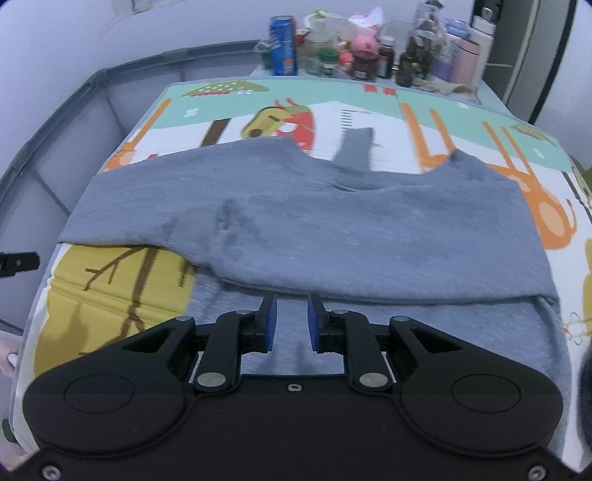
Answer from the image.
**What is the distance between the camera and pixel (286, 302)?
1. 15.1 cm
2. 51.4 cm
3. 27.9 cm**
3

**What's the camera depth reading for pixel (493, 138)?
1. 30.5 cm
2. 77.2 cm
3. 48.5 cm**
3

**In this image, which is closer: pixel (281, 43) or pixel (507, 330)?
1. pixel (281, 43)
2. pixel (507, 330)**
2

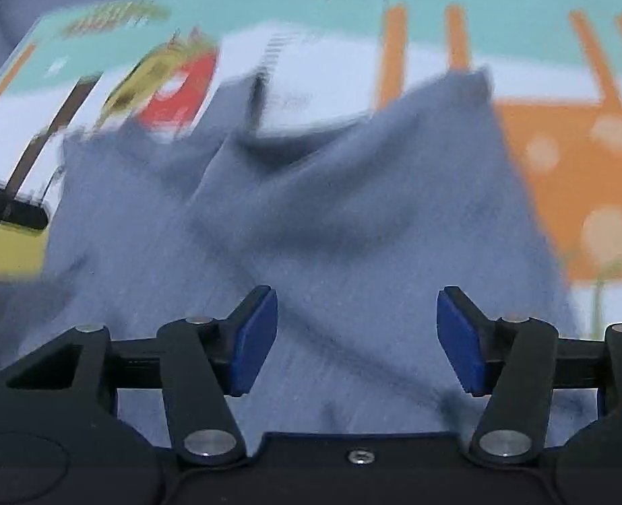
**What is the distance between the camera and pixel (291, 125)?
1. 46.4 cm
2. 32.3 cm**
1

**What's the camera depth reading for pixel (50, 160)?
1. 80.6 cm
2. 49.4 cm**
2

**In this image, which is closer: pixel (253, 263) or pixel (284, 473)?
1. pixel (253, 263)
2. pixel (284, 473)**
2

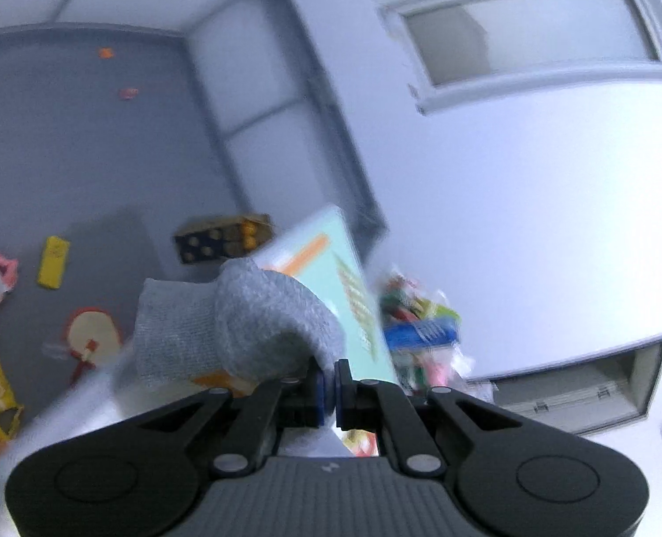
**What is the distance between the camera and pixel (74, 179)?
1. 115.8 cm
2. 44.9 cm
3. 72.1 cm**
3

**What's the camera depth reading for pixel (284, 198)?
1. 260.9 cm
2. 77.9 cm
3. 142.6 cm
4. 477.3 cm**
3

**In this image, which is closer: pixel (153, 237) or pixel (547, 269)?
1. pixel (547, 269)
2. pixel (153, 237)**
2

